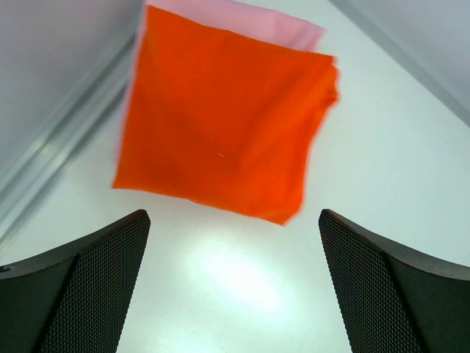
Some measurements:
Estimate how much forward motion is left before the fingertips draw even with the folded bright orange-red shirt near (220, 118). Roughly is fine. ~13 centimeters
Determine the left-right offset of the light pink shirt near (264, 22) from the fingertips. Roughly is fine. 4 centimeters to the right
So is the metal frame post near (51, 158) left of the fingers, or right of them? left
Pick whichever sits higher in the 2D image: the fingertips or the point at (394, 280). the fingertips
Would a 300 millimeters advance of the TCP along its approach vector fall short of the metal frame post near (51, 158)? no
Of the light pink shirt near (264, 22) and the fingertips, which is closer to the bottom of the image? the fingertips
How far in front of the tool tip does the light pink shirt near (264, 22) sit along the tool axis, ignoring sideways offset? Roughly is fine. ~26 centimeters
